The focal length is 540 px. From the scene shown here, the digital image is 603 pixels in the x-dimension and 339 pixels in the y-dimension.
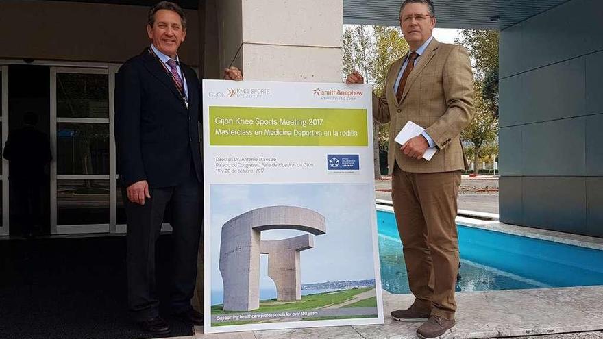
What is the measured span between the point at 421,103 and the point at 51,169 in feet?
19.6

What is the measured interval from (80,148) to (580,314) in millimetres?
6414

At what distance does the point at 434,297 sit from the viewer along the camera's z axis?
285cm

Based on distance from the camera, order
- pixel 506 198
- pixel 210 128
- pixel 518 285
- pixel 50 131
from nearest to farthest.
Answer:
pixel 210 128 < pixel 518 285 < pixel 50 131 < pixel 506 198

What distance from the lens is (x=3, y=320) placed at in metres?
3.18

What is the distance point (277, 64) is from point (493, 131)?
24420mm

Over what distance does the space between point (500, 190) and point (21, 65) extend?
289 inches

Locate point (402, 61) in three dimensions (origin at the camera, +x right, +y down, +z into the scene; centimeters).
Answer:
(58, -62, 306)

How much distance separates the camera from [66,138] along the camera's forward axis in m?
7.35

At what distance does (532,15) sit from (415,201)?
20.4ft

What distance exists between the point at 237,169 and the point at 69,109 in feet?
17.4

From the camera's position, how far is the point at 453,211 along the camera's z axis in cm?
282

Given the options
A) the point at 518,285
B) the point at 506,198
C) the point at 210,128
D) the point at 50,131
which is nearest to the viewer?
the point at 210,128

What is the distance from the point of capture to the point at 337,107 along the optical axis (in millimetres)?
3014

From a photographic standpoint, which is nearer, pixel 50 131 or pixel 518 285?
pixel 518 285

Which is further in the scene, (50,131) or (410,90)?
(50,131)

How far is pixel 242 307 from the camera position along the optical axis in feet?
9.12

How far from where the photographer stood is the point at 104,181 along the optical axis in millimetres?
7484

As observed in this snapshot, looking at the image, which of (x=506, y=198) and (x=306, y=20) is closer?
(x=306, y=20)

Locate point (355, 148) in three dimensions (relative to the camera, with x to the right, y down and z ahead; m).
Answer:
(0.31, -0.12, 3.02)

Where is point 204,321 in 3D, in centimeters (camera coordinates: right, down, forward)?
(-49, 77, 274)

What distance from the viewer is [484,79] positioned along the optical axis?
69.4ft

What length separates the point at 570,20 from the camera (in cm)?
729
